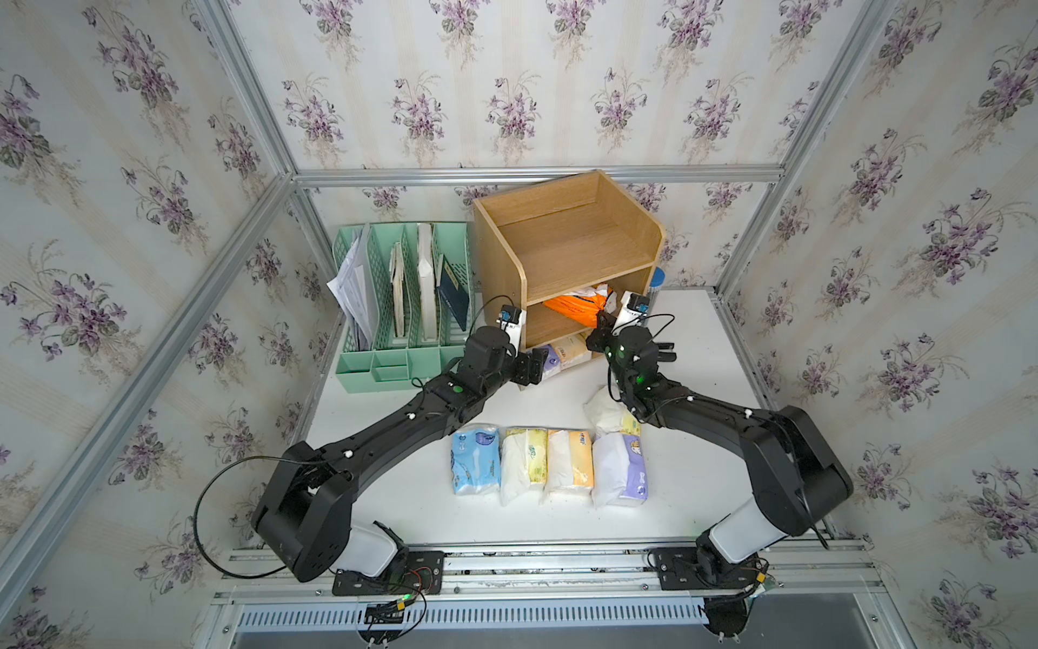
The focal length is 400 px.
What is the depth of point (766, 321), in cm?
108.2
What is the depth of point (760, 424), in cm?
49.8
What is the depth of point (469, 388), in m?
0.627
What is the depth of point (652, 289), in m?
0.990
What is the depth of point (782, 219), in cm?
100.6
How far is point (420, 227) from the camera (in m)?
0.996
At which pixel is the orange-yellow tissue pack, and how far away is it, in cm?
(569, 454), 84.1 cm
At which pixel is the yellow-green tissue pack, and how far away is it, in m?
(522, 450), 0.847 m
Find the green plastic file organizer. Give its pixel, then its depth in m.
(397, 287), 0.972 m
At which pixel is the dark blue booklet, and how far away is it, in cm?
(453, 297), 104.1 cm
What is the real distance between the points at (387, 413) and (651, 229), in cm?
61.1
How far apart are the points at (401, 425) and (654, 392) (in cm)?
41.3
